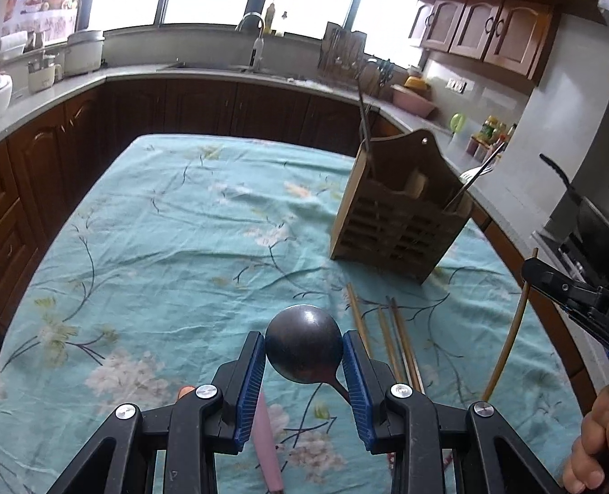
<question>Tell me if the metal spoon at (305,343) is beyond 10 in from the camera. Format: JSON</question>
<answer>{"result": false}</answer>
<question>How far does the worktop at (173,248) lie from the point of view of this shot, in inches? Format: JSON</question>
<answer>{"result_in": 12.0}</answer>
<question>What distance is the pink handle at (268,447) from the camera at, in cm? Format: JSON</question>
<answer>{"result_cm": 17.5}</answer>
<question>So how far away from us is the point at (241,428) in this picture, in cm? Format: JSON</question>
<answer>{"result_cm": 6.3}</answer>
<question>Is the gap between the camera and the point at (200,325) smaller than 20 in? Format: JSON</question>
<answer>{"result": true}</answer>
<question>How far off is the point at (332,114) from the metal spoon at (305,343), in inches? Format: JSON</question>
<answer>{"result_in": 55.0}</answer>
